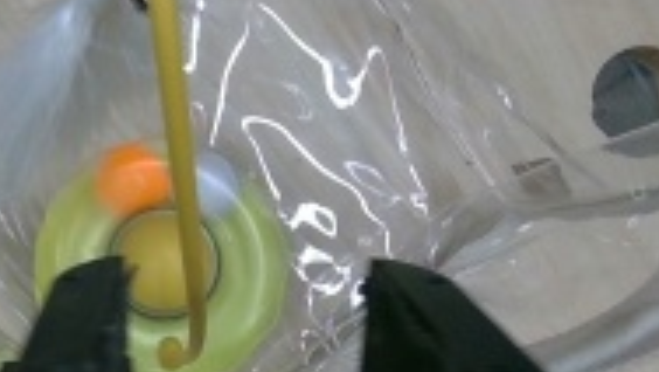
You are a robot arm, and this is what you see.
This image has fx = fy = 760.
Q: From the camera, how far is the spot at pixel (117, 26)? [cm] No need to be exact. Leave out the unit.
A: 30
Q: Can you estimate how far the spot at pixel (296, 212) is from the spot at pixel (390, 184)? [cm] No need to be exact. Leave out the unit.
A: 4
Q: Which of these two is further from the camera: the spot at pixel (643, 338), the spot at pixel (296, 212)?
A: spot at pixel (296, 212)
Q: Please report the distance between the lens and the spot at pixel (390, 184). [cm] No need to be exact. Leave out the unit.
A: 33
Q: Give me the range from the camera to the spot at pixel (369, 226). [cm] No need to be exact. Leave out the unit.
A: 33
Q: Check whether the distance from the camera to the spot at pixel (254, 359) is below 10 cm. Return a boolean.
A: False
Q: How far back from the lens is the spot at pixel (282, 194)? [cm] No need to be exact. Leave out the unit.
A: 31
